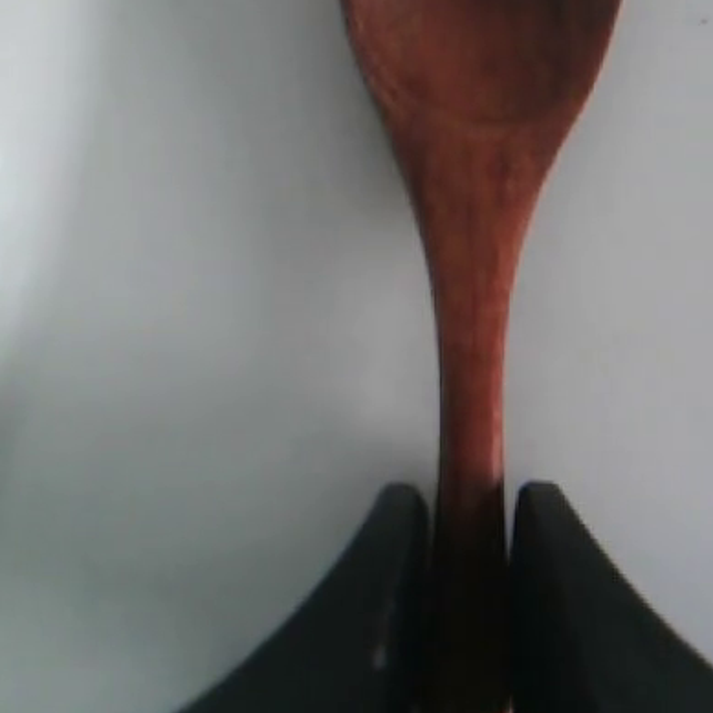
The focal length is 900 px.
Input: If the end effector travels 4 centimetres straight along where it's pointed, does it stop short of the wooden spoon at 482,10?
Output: no
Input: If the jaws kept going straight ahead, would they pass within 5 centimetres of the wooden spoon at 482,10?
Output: no
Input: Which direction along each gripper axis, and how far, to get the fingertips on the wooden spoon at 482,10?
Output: 0.2 centimetres right, 6.8 centimetres up, 1.6 centimetres forward
